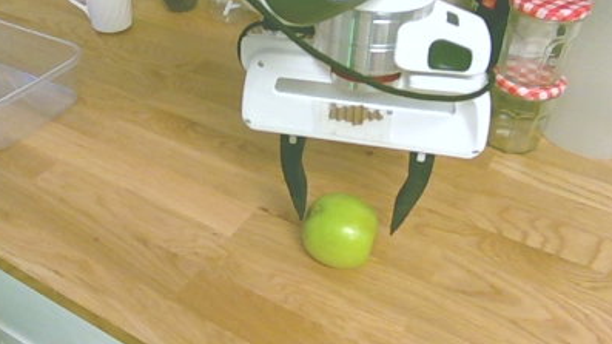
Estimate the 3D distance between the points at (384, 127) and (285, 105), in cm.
8.1
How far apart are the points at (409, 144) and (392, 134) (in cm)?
1.6
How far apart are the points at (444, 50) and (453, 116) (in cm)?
6.3
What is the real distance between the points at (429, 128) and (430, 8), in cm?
9.7
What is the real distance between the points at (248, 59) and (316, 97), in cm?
6.2
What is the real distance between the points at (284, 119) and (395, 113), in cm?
9.0
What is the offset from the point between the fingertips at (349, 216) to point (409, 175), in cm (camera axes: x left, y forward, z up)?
-4.2, -5.6, 3.9
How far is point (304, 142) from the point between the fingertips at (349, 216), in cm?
9.4
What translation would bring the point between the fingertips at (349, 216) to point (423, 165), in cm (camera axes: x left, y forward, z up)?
-5.1, -6.4, 4.7
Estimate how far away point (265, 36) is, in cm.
48.1
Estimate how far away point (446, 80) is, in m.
0.438
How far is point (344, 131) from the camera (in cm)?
49.5
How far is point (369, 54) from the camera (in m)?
0.425
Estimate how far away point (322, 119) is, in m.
0.494
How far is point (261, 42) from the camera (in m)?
0.484
